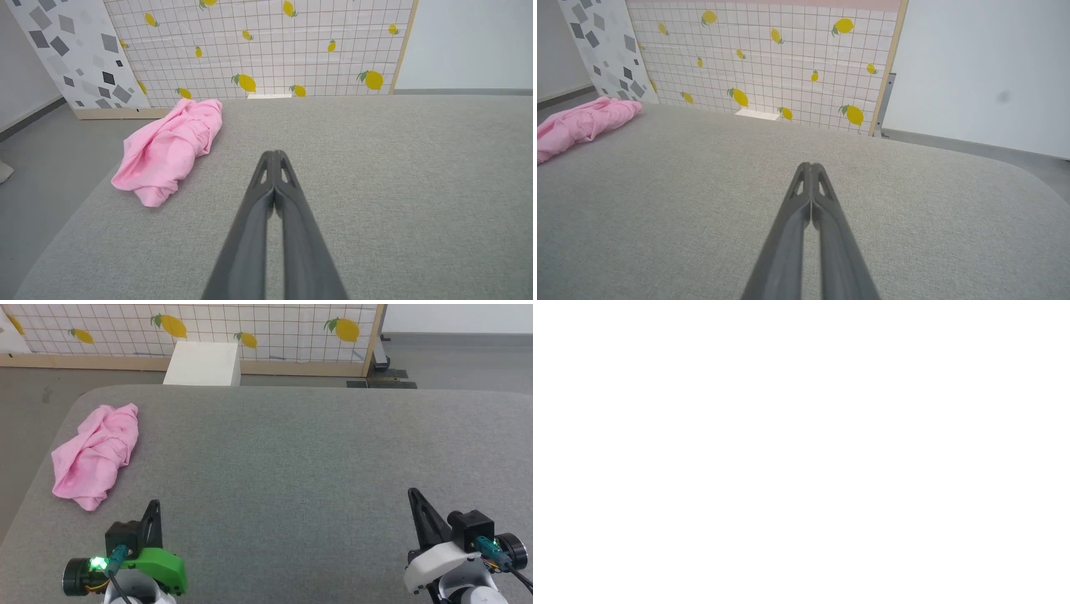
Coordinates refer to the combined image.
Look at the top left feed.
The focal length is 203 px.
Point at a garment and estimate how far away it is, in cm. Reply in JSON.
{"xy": [170, 150], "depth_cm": 27.7}
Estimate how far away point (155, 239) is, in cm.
22.9
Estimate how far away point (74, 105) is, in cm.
116.3
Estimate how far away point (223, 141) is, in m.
0.35
